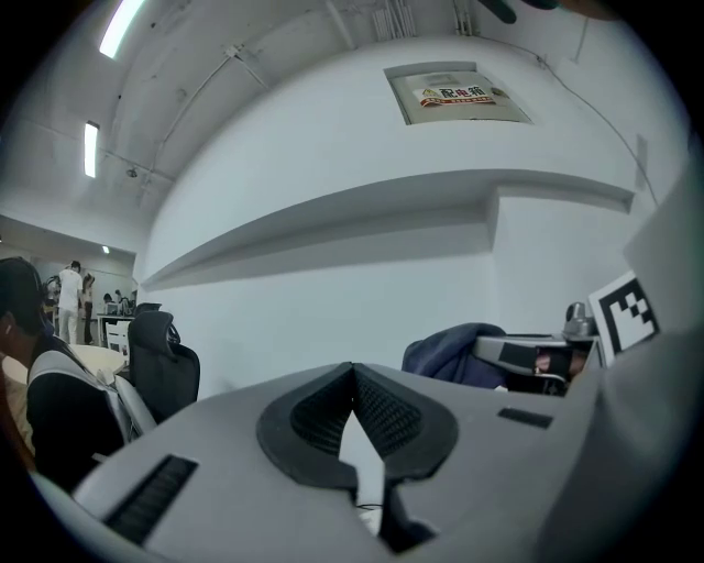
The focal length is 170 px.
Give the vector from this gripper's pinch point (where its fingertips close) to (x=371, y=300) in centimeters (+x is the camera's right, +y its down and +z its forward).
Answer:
(5.2, 1.0, 39.6)

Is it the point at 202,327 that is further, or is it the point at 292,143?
the point at 202,327

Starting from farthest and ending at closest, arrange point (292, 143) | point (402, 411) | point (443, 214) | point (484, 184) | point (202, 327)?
point (202, 327) > point (292, 143) > point (443, 214) > point (484, 184) > point (402, 411)

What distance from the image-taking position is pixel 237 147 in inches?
28.52

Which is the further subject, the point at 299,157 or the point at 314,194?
the point at 299,157

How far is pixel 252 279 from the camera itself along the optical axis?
711 millimetres

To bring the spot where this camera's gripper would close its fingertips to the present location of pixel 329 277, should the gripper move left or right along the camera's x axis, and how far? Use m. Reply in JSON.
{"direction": "left", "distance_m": 0.085}

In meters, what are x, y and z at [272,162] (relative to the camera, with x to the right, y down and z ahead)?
(-0.312, -0.464, 0.534)

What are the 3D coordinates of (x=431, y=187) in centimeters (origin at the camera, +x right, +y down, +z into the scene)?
(20.0, -23.3, 36.1)

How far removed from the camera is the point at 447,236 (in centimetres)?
44.4

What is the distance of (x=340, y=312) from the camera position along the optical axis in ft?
1.76

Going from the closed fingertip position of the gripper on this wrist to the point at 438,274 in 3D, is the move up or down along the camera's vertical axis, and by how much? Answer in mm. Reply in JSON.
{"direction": "up", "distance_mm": 70}

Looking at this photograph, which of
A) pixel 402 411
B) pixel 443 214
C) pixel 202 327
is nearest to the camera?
pixel 402 411

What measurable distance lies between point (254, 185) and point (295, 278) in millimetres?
411

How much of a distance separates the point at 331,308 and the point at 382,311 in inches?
6.70

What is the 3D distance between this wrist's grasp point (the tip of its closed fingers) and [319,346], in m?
0.49

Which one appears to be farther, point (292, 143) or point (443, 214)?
point (292, 143)

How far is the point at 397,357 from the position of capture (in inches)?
18.02

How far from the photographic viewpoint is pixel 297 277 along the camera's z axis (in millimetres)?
614

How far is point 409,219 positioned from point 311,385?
0.52m

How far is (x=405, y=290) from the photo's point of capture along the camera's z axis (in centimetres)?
47.3

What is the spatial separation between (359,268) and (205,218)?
891 mm

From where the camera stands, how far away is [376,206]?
0.46 m

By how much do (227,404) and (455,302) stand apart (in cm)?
50.3

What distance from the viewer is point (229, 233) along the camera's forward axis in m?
0.58

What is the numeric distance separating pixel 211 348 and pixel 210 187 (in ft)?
3.27

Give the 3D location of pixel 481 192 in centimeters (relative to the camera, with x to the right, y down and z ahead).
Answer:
(34.3, -23.2, 34.4)
